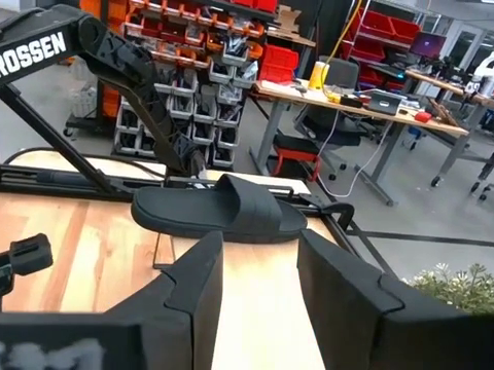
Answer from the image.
Input: If the gripper needs to retreat from the plant near column 480, row 293, does it go left or right from the camera's viewpoint?
[A] right
[B] left
Output: B
Input: A vertical partition drawn in the image halfway between the plant near column 480, row 293 and the strap near column 258, row 217 splits the picture in two. Which part holds the strap near column 258, row 217: right or left?
[A] right
[B] left
Output: B
Input: After applying np.flipud to the image, which would appear higher, the strap near column 258, row 217 or the plant near column 480, row 293?
[A] the strap
[B] the plant
Output: B
Input: If the photo were flipped upside down, which of the plant near column 480, row 293 or the strap near column 258, row 217 would end up nearer the top edge?
[A] the strap
[B] the plant
Output: B
